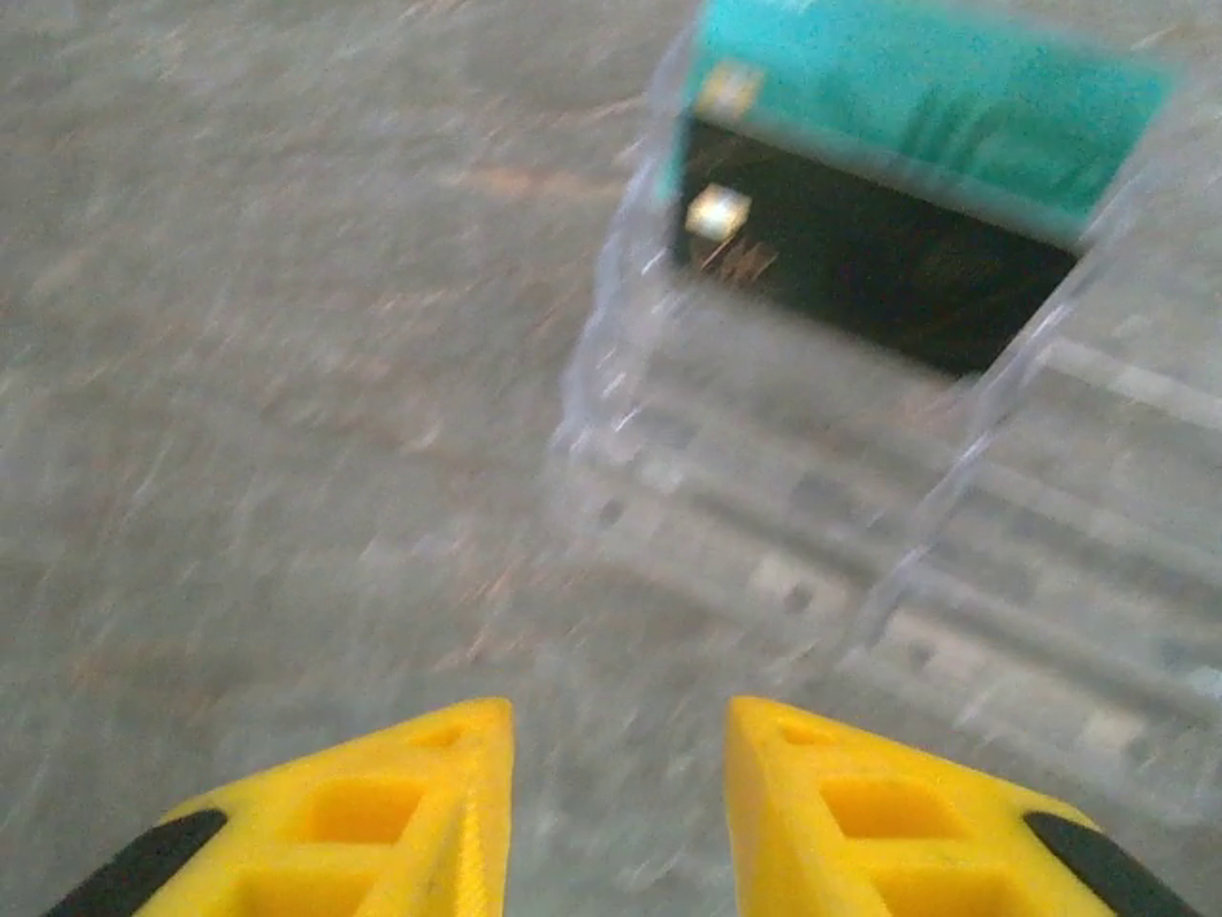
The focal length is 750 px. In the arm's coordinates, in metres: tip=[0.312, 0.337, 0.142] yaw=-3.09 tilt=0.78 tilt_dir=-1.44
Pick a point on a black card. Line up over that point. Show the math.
Black card: pixel (858, 258)
Spot straight below the gripper: (657, 717)
Offset right in the image ≈ 0.051 m
Offset up in the image ≈ 0.100 m
Image right, in the arm's axes = (cos(yaw), sin(yaw)) = (cos(-3.09), sin(-3.09)) = (-0.999, -0.052)
Image up, in the arm's axes = (-sin(yaw), cos(yaw)) = (0.052, -0.999)
Move = offset right × image right + offset up × image up = 0.051 × (-0.999, -0.052) + 0.100 × (0.052, -0.999) = (-0.046, -0.103) m
Goal = tip + move = (0.312, 0.337) + (-0.046, -0.103) = (0.266, 0.234) m
Length of the move = √((-0.046)² + (-0.103)²) = 0.113 m
Lined up to begin with (within 0.02 m)? 0.113 ≥ 0.02, so no
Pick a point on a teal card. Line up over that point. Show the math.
Teal card: pixel (938, 92)
Spot straight below the gripper: (657, 717)
Offset right in the image ≈ 0.063 m
Offset up in the image ≈ 0.121 m
Image right, in the arm's axes = (cos(yaw), sin(yaw)) = (cos(-3.09), sin(-3.09)) = (-0.999, -0.052)
Image up, in the arm's axes = (-sin(yaw), cos(yaw)) = (0.052, -0.999)
Move = offset right × image right + offset up × image up = 0.063 × (-0.999, -0.052) + 0.121 × (0.052, -0.999) = (-0.057, -0.124) m
Goal = tip + move = (0.312, 0.337) + (-0.057, -0.124) = (0.255, 0.213) m
Length of the move = √((-0.057)² + (-0.124)²) = 0.136 m
Lined up to begin with (within 0.02 m)? 0.136 ≥ 0.02, so no
